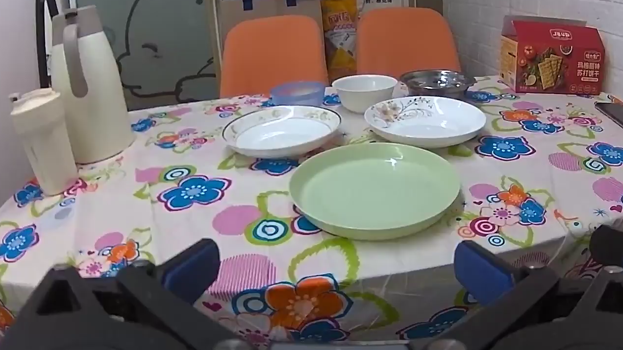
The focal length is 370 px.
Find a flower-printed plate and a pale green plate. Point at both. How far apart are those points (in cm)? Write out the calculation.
Flower-printed plate: at (426, 120), depth: about 57.6 cm
Pale green plate: at (375, 189), depth: about 40.3 cm
Gap across the image: about 13.5 cm
Depth gap = 57.6 - 40.3 = 17.3 cm
Total distance = sqrt(gap across the image^2 + depth gap^2) = sqrt(13.5^2 + 17.3^2) = 21.9 cm
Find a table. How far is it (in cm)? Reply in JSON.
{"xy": [86, 221], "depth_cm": 35.4}
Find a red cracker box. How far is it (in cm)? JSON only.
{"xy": [551, 54], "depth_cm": 66.3}
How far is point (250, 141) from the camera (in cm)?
53.0
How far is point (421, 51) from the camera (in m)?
1.22
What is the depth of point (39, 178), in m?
0.40
